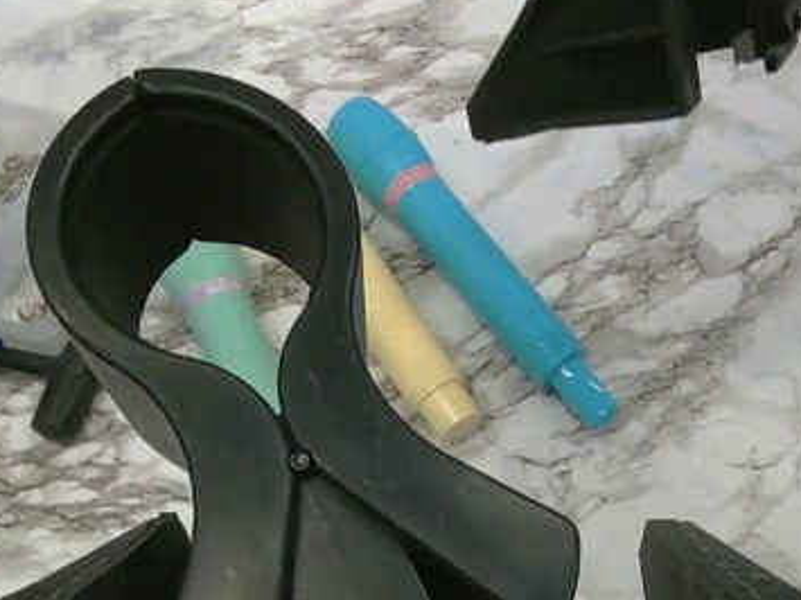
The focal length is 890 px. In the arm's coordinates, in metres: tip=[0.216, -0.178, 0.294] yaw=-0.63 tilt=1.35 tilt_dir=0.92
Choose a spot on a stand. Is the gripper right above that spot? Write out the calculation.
Stand: at (307, 546)
Spot straight below the gripper: (421, 543)
Gap right in the image: about -0.014 m
Gap up in the image: about -0.015 m
Image right, in the arm's axes = (cos(yaw), sin(yaw)) = (cos(-0.63), sin(-0.63)) = (0.808, -0.589)
Image up, in the arm's axes = (-sin(yaw), cos(yaw)) = (0.589, 0.808)
Move = gap right * image right + gap up * image up = -0.014 * (0.808, -0.589) + (-0.015) * (0.589, 0.808) = (-0.020, -0.004) m
New position = tip + move = (0.216, -0.178) + (-0.020, -0.004) = (0.196, -0.182) m
Distance to move = sqrt((-0.020)^2 + (-0.004)^2) = 0.02040 m
Lined up (within 0.02 m)? 0.02040 >= 0.02, so no
